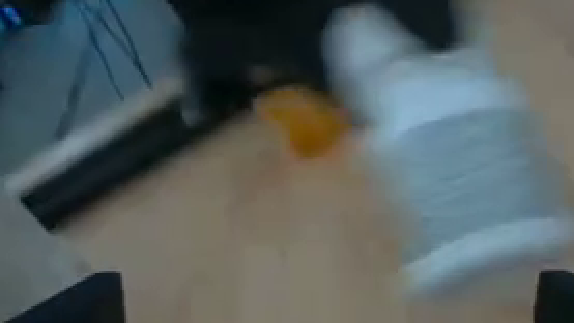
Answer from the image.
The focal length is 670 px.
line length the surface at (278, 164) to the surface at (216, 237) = 67 mm
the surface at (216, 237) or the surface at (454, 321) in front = the surface at (454, 321)
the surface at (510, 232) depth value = 126 mm
